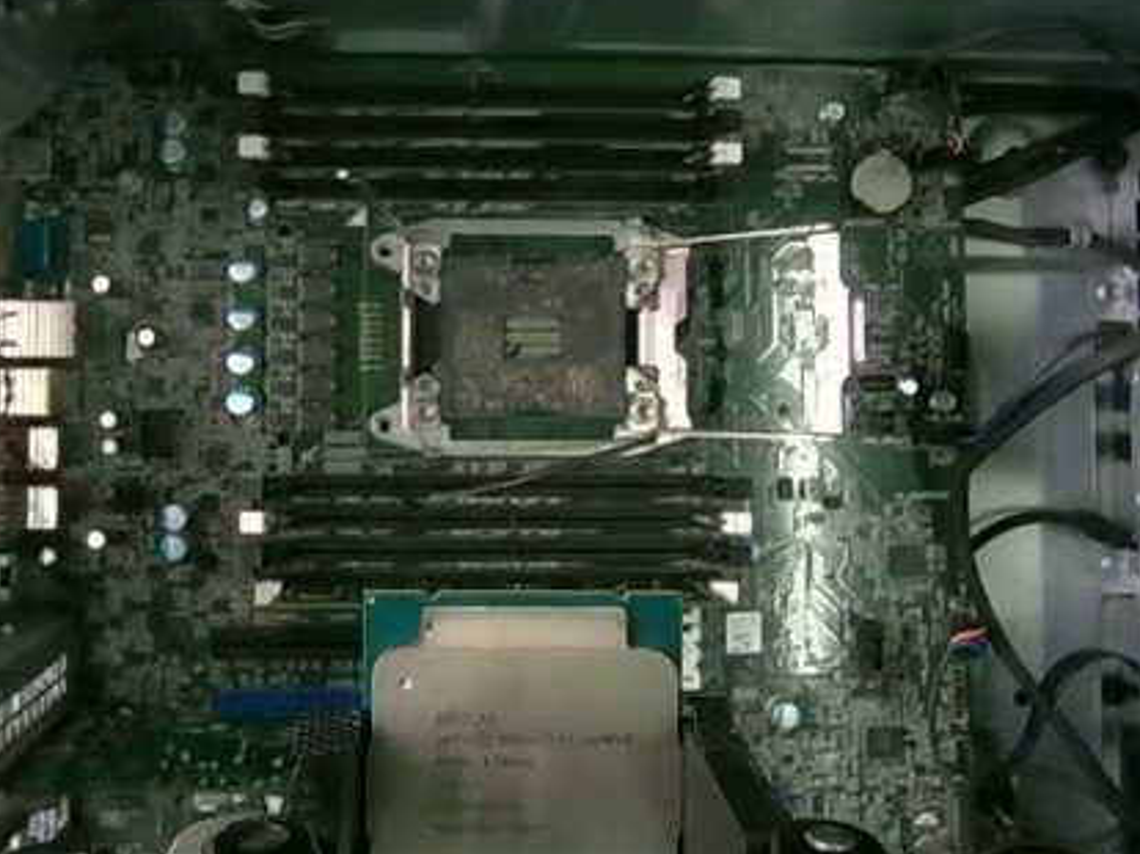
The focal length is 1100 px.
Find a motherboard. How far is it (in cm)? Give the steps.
Position in the image: (436, 326)
Endpoints: (7, 459), (943, 468)
Span in pixels = √((943 − 7)² + (468 − 459)²) = 936 px
True span ≈ 29.5 cm
Distance from the camera = focal length × true span ÷ span in pixels = 1100 × 29.5 ÷ 936 = 34.7 cm
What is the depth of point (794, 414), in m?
0.354
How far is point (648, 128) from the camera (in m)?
0.354
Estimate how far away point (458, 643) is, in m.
0.152
